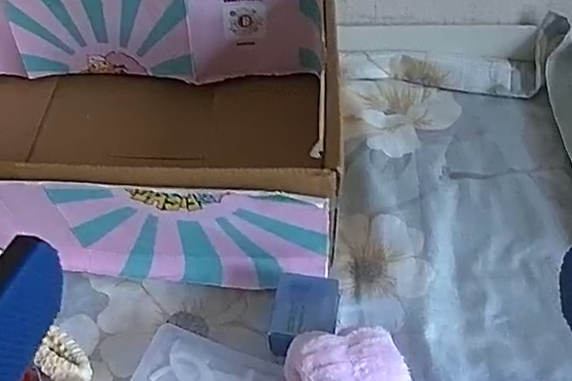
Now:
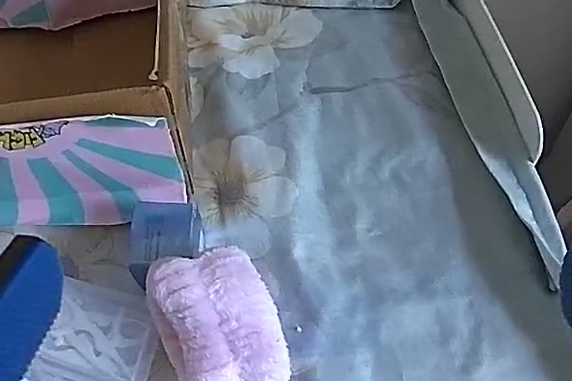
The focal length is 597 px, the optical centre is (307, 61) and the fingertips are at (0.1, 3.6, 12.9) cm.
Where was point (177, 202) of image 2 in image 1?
[320, 276]
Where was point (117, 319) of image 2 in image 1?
out of view
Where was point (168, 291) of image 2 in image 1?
[315, 365]
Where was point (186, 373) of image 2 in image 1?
out of view
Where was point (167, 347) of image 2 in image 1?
out of view
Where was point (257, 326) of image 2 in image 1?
out of view
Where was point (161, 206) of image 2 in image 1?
[303, 278]
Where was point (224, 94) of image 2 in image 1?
[367, 171]
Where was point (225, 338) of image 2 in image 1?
out of view
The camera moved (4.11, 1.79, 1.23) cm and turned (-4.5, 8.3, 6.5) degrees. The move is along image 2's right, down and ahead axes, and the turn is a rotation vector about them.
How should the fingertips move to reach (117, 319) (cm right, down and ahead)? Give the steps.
Match in image 1: out of view, so can't triangulate
Estimated depth ≈ 26.5 cm
Right of the camera ≈ -9.4 cm
Down from the camera ≈ 12.8 cm
Offset = (right, down, depth) - fingertips = (-9.4, 12.8, 26.5) - (0.1, 3.6, 12.9) = (-9.5, 9.2, 13.6) cm
Would the fingertips close on that exact spot? no
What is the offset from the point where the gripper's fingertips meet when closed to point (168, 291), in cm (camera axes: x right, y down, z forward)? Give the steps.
Match in image 1: (315, 365)
Lens distortion: too large to triangulate
Estimated depth ≈ 25.4 cm
Right of the camera ≈ -6.4 cm
Down from the camera ≈ 10.6 cm
Offset = (right, down, depth) - fingertips = (-6.4, 10.6, 25.4) - (0.1, 3.6, 12.9) = (-6.5, 7.0, 12.5) cm
Would the fingertips close on that exact spot? no
